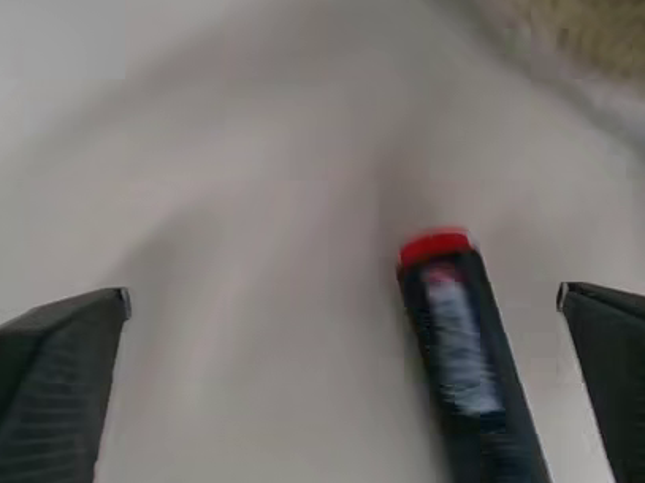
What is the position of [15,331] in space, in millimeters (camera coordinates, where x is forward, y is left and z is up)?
(74, 37, -11)

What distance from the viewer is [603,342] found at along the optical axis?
8.8cm

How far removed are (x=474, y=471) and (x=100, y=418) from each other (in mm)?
83

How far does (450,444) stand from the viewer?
0.138 meters

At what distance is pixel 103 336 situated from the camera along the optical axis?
91 millimetres

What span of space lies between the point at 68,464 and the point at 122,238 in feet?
0.233

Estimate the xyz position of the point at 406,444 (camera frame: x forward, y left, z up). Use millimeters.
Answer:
(145, -20, -48)

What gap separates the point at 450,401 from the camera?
138 millimetres

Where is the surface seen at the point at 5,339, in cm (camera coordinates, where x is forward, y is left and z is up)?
(7.2, 3.7, -1.1)

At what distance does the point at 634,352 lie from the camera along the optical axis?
7.8 centimetres

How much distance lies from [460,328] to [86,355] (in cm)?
8.4

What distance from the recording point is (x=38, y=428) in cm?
6.8

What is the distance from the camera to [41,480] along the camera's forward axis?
68 millimetres

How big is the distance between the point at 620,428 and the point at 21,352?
77 millimetres

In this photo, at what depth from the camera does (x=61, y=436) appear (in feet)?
0.241

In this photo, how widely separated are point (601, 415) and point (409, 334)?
6.6cm

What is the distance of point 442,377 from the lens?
140 millimetres

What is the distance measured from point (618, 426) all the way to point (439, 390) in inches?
2.28
